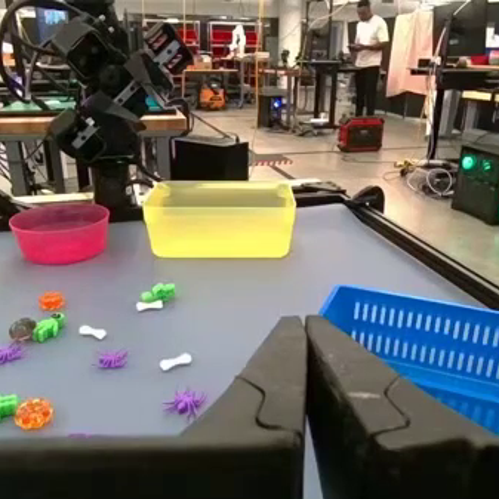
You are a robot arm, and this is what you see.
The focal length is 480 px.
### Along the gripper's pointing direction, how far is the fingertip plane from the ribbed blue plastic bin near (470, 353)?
22.3 centimeters

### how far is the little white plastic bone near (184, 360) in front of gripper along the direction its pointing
24.0 centimeters

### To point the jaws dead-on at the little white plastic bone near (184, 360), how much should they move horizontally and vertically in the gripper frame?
6.9 centimeters to the left and 15.0 centimeters down

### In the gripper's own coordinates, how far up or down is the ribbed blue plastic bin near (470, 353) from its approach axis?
13.4 centimeters down

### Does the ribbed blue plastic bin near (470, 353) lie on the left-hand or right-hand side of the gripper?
right

